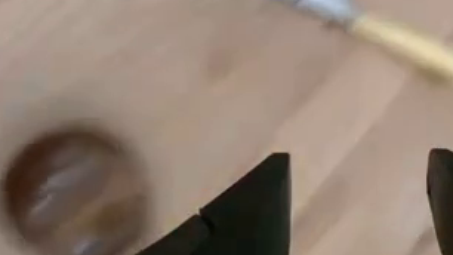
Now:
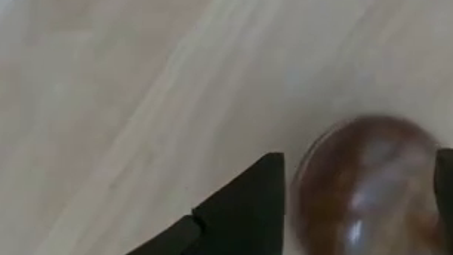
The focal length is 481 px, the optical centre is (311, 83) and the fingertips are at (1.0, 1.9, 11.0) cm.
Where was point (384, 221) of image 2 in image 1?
[70, 204]
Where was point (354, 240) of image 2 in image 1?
[37, 210]
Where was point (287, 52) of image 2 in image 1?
[42, 66]
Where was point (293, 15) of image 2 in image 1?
[55, 41]
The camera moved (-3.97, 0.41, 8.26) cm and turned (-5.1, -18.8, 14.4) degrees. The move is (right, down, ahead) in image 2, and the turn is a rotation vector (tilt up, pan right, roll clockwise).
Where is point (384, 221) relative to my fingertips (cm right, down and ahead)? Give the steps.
Match in image 1: (70, 204)
Lens distortion: small
Corrected for the turn = (70, 204) rotated by (5.1, 18.8, -14.4) degrees = (274, 182)
Shift in x = 274 − 384 = -110 px
Pixels from centre = 274 − 311 = -37 px
Depth = (focal length × move right − pixels from centre × move ahead) / shift = (481 × (-3.97) − (-37) × 8.26) / (-110) = (-1909.57 − (-305.62)) / (-110) = -1603.95 / (-110) = 14.6 cm
Right of the camera = (x − centre x) × depth / focal length = (384 − 311) × 14.6 / 481 = 2.2 cm
Down from the camera = (y − centre y) × depth / focal length = (221 − 83) × 14.6 / 481 = 4.2 cm
Offset = (right, down, depth) − fingertips = (2.2, 4.2, 14.6) − (1.0, 1.9, 11.0) = (1.2, 2.3, 3.6) cm
If I closed now, would that point be between the fingertips? no
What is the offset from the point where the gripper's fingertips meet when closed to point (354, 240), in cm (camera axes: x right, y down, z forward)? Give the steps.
Match in image 1: (37, 210)
Lens distortion: small
Corrected for the turn = (37, 210) rotated by (5.1, 18.8, -14.4) degrees = (250, 192)
Shift in x = 250 − 354 = -104 px
Pixels from centre = 250 − 311 = -61 px
Depth = (focal length × move right − pixels from centre × move ahead) / shift = (481 × (-3.97) − (-61) × 8.26) / (-104) = (-1909.57 − (-503.86)) / (-104) = -1405.71 / (-104) = 13.5 cm
Right of the camera = (x − centre x) × depth / focal length = (354 − 311) × 13.5 / 481 = 1.2 cm
Down from the camera = (y − centre y) × depth / focal length = (240 − 83) × 13.5 / 481 = 4.4 cm
Offset = (right, down, depth) − fingertips = (1.2, 4.4, 13.5) − (1.0, 1.9, 11.0) = (0.2, 2.5, 2.5) cm
If I closed now, would that point be between the fingertips? no
